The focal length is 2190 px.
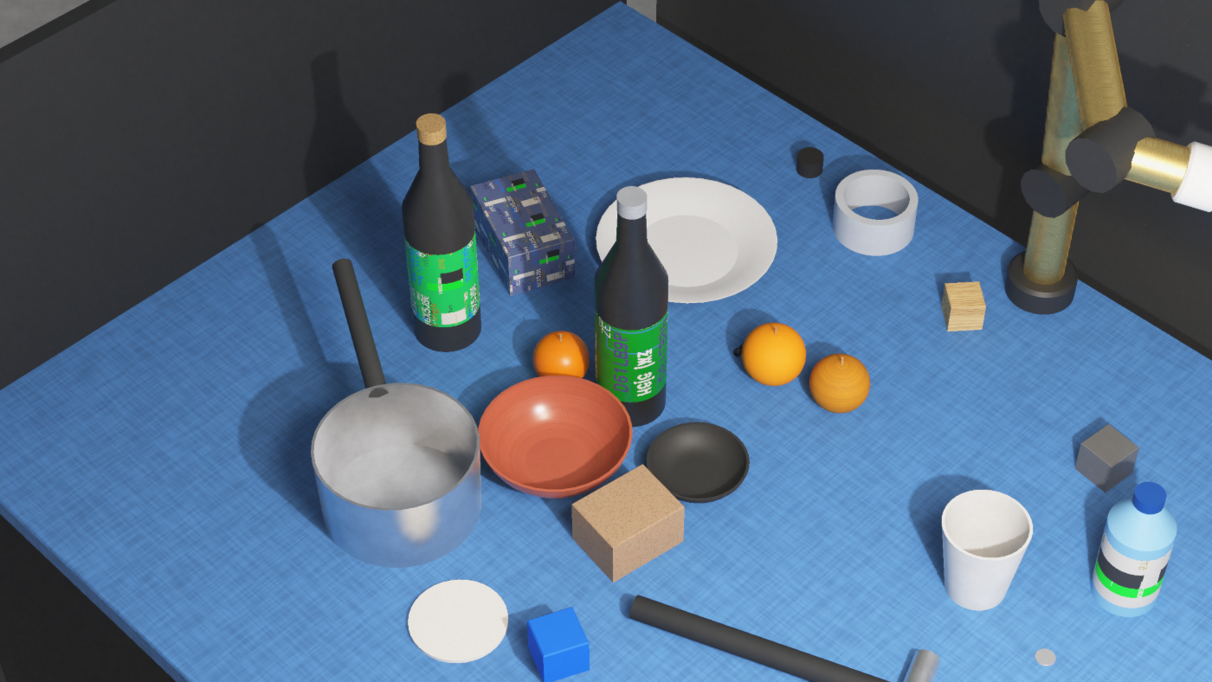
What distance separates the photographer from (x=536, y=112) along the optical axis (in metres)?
2.709

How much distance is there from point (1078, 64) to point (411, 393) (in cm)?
75.0

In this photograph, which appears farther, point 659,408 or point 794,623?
point 659,408

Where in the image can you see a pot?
[394,460]

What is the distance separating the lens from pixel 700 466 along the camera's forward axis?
2.308 m

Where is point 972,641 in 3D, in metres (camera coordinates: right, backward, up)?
(0.361, -2.157, -0.296)

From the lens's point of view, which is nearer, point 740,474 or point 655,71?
point 740,474

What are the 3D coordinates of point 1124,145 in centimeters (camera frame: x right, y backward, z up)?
(49.0, -207.2, 18.4)

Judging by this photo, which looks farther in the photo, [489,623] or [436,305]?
[436,305]

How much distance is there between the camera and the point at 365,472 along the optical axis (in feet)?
7.562

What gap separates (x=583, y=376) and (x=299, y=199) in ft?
1.482

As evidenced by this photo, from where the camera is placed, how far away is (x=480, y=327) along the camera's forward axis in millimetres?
2443

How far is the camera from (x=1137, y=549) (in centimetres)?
210.1

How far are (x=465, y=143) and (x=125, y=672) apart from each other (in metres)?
0.827

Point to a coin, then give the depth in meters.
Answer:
[1045, 657], 2.141 meters

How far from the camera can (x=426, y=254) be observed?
2322mm

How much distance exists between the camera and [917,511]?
2270 mm

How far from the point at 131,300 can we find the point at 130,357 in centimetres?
7.8

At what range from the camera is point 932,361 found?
241.6 cm
